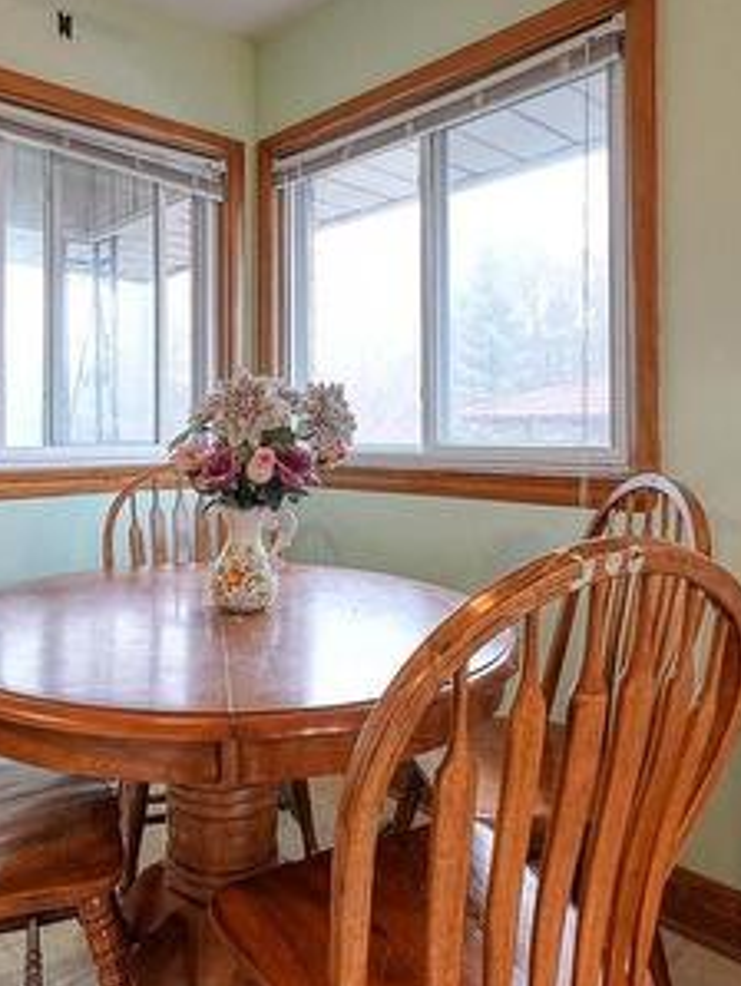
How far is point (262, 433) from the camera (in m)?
1.383
